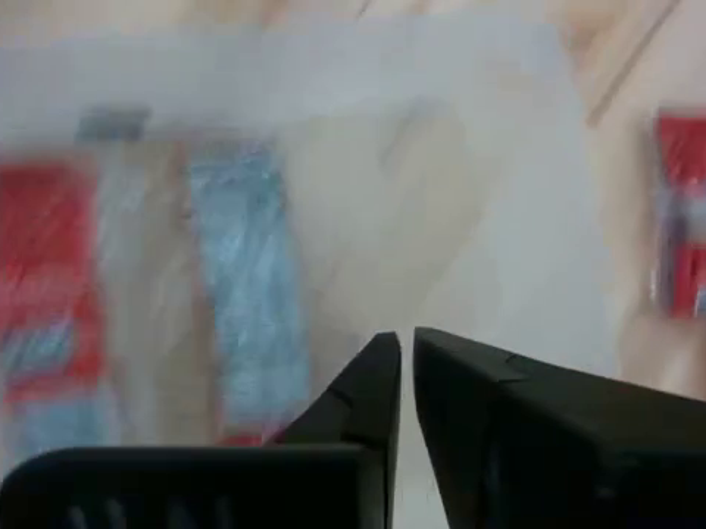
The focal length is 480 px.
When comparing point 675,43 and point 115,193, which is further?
point 675,43

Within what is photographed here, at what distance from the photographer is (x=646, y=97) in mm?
246

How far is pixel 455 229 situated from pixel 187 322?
12.3cm

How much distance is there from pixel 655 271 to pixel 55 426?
279mm

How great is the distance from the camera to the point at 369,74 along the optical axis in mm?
215

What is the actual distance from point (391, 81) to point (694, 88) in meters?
0.17

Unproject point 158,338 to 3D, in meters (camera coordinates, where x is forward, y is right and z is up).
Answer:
(0.187, -0.077, -0.029)

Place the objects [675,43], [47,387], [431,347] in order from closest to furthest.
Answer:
[431,347] < [47,387] < [675,43]

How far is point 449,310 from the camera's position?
21.5cm

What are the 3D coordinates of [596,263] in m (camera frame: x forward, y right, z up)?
(0.233, 0.120, 0.000)

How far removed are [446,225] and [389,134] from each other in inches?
1.92

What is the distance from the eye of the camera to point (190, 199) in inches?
7.64

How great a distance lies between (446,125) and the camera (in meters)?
0.22

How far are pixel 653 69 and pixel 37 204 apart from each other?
0.977 feet

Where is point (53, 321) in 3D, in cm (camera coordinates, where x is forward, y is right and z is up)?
(18.0, -11.3, -2.1)

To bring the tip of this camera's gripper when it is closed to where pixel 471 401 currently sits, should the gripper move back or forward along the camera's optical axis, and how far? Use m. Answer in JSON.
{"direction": "back", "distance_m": 0.043}

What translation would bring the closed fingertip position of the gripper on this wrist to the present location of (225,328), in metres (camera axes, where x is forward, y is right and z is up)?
(0.084, -0.063, -0.006)

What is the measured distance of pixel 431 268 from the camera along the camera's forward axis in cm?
21.4

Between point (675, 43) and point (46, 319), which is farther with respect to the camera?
point (675, 43)

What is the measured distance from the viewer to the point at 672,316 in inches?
9.43

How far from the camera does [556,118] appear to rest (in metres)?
0.23

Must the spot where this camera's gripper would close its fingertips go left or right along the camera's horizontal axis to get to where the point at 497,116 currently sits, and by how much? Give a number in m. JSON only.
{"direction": "right", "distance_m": 0.058}

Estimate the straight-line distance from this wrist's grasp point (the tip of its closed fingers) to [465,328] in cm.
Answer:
11.4

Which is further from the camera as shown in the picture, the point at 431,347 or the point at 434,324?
the point at 434,324

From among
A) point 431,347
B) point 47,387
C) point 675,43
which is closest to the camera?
point 431,347

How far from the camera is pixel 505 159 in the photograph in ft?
0.74

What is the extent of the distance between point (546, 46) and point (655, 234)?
0.11 meters
